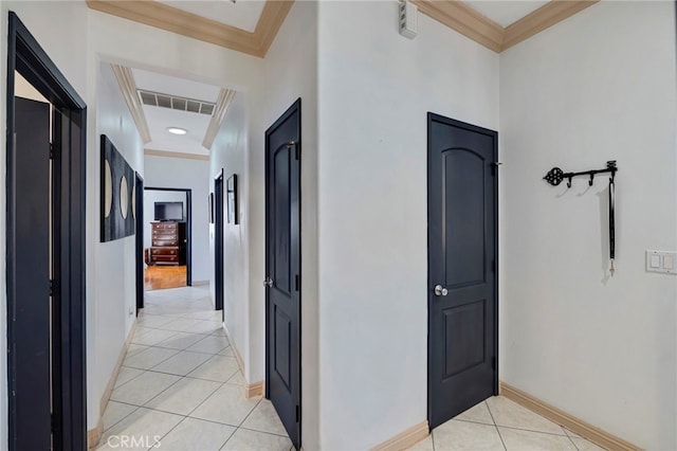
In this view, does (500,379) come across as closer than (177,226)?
Yes

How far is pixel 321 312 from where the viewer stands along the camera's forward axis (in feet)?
5.06

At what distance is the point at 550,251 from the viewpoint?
211 centimetres

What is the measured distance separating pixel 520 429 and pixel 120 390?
3084mm

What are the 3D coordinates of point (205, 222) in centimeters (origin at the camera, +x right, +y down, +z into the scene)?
(-287, -6, 645)

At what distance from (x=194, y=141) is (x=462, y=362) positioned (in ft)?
17.3

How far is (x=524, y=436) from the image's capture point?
1.92 metres

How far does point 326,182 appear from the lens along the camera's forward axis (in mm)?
1550

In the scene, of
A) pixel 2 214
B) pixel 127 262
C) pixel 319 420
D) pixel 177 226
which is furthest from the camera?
pixel 177 226

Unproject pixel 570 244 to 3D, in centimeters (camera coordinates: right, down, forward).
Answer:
(157, 12, 201)

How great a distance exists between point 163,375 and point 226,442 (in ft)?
4.04

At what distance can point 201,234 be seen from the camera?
6.37 m

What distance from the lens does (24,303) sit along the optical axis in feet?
4.92

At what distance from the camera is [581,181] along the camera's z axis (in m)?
1.96

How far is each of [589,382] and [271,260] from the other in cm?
228

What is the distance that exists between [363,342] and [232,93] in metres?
2.78

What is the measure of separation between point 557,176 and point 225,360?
3.33 m

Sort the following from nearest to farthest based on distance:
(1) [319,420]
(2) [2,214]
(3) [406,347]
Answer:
(2) [2,214], (1) [319,420], (3) [406,347]

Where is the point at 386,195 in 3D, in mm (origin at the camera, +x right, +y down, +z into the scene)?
(283, -177, 1753)

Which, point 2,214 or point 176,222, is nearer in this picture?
point 2,214

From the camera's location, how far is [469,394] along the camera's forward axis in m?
2.19

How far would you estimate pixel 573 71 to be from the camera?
77.9 inches

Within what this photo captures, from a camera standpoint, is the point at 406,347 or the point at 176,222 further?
the point at 176,222
